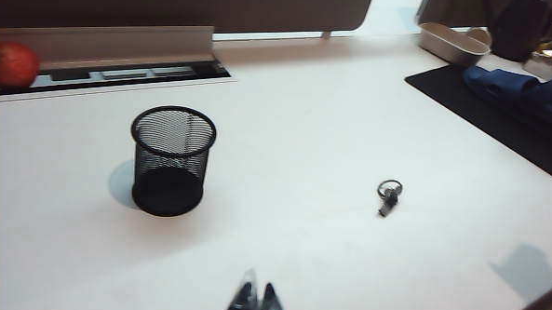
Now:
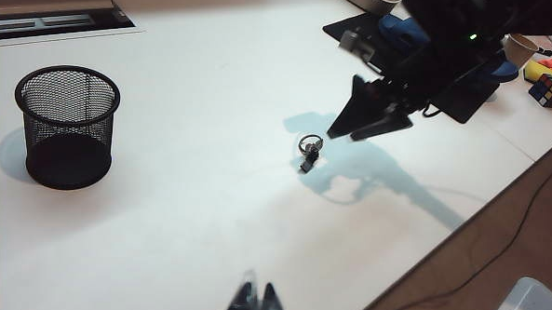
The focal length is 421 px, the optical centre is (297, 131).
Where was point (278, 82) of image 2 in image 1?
[359, 128]
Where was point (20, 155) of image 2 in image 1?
[126, 183]
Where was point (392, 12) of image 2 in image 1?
[478, 64]
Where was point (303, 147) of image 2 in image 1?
[382, 192]
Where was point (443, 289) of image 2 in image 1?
out of view
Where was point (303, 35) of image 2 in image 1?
[386, 86]
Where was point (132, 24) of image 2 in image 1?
[229, 75]
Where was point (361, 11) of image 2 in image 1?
[445, 63]
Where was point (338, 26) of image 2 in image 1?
[420, 77]
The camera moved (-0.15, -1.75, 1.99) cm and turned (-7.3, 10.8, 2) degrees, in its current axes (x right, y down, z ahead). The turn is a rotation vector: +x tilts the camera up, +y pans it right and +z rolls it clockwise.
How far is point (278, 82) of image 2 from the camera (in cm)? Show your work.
Match in image 1: (359, 128)
Lens distortion: small
Corrected for the turn = (359, 128) rotated by (7.3, -10.8, -2) degrees = (278, 73)
Parallax in y = 73 - 82 = -9 px, too small to triangulate
Estimated depth ≈ 72.5 cm
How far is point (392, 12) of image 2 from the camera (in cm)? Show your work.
Match in image 1: (478, 64)
Lens distortion: small
Corrected for the turn = (478, 64) rotated by (7.3, -10.8, -2) degrees = (390, 8)
Parallax in y = 8 - 12 = -4 px, too small to triangulate
Estimated depth ≈ 117.9 cm
